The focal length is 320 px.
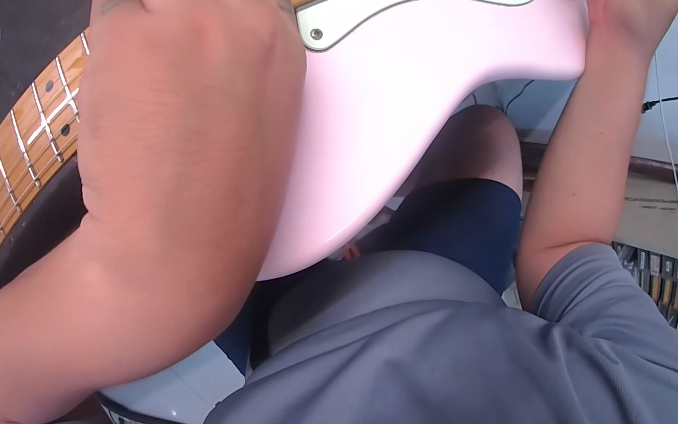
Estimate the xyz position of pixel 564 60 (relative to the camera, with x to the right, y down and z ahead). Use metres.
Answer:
(0.186, -0.126, 0.188)

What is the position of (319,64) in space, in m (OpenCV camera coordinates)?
(-0.010, -0.070, 0.138)

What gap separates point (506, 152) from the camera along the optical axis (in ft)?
1.564

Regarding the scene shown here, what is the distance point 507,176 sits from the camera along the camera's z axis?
467 millimetres

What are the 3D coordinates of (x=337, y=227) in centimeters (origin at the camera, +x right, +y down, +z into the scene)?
(-0.1, 0.8, 15.8)

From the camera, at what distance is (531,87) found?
2.933 feet

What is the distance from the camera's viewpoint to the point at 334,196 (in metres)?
0.154

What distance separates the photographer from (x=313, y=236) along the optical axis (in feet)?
0.506

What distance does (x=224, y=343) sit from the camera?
16.37 inches

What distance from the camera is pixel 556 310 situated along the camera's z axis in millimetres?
210

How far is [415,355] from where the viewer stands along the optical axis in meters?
0.204

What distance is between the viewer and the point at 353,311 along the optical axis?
314 millimetres
